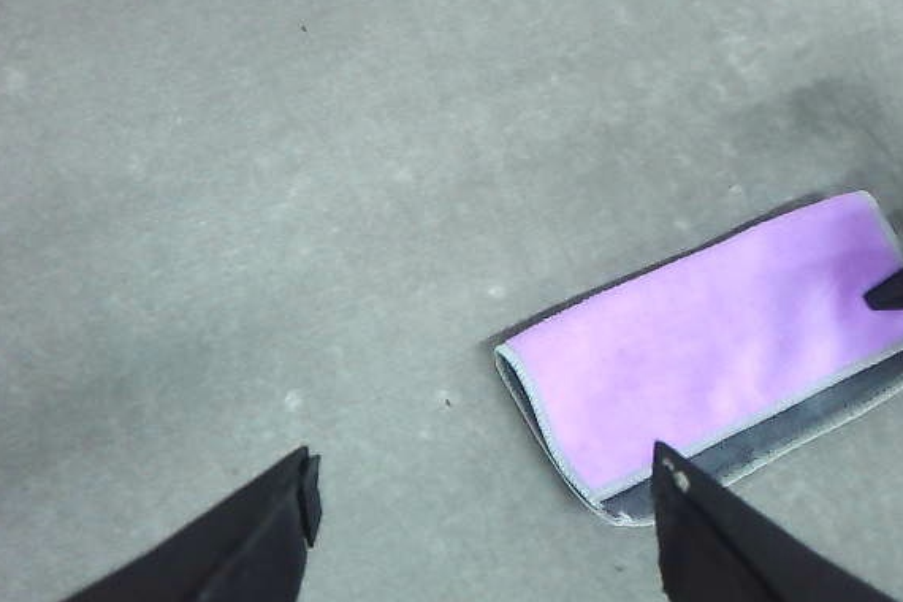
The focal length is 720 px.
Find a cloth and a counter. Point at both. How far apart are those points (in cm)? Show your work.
Cloth: at (716, 355), depth ≈ 41.3 cm
Counter: at (271, 156), depth ≈ 41.4 cm
Gap in the image plane ≈ 28.0 cm
Depth gap = 41.4 − 41.3 = 0.1 cm
Total distance = √(gap in the image plane² + depth gap²) = √(28.0² + 0.1²) = 28.0 cm
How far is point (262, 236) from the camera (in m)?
0.40
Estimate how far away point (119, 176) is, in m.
0.39
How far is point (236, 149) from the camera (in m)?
0.41
